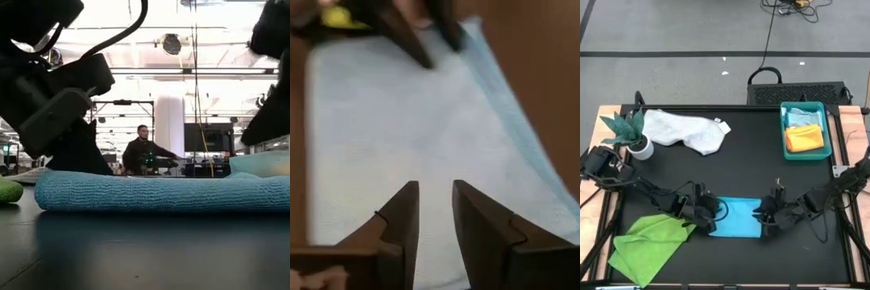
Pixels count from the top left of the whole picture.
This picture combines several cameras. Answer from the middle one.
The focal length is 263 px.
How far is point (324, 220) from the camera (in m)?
0.173
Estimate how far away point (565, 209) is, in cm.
14.6
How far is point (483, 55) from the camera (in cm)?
21.1
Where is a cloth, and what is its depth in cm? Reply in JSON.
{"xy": [434, 197], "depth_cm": 16.4}
